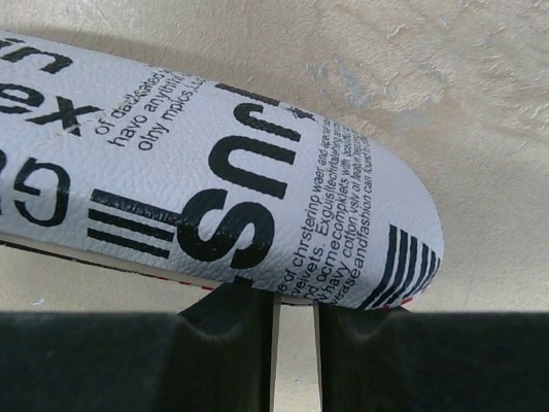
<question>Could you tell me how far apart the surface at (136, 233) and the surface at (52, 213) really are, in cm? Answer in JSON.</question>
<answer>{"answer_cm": 1.4}</answer>
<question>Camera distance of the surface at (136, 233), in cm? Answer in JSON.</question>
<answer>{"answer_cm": 6.8}</answer>
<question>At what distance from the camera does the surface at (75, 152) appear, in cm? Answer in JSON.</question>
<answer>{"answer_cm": 7.0}</answer>
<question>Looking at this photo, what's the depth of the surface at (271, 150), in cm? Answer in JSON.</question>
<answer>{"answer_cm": 8.1}</answer>
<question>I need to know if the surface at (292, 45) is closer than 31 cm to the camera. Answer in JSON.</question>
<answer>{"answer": true}</answer>
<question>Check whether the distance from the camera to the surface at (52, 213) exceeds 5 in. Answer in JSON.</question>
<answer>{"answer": false}</answer>
